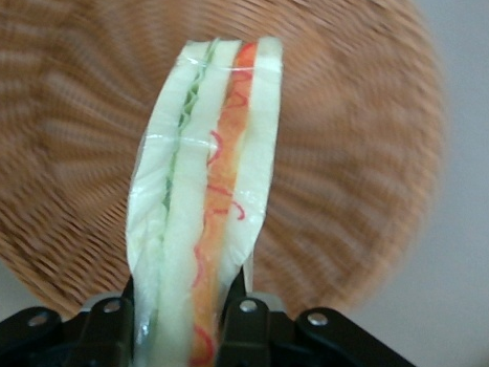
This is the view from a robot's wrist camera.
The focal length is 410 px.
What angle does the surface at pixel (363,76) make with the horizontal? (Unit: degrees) 46°.
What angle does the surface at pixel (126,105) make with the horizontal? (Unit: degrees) 2°.
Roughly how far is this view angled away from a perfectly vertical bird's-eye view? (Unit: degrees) 22°.
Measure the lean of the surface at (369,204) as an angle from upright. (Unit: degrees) 38°.
